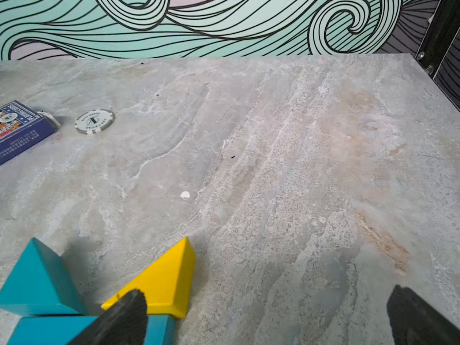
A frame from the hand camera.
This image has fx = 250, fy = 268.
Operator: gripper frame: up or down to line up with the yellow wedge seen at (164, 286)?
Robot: down
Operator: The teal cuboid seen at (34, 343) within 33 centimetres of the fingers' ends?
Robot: yep
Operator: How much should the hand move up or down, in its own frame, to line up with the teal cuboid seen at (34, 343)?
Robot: down: 4.6 centimetres
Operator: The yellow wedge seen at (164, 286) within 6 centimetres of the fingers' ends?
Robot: nope
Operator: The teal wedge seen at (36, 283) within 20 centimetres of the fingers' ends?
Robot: yep
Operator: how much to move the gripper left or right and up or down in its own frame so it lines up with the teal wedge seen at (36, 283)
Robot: left: 13.3 centimetres; down: 2.7 centimetres
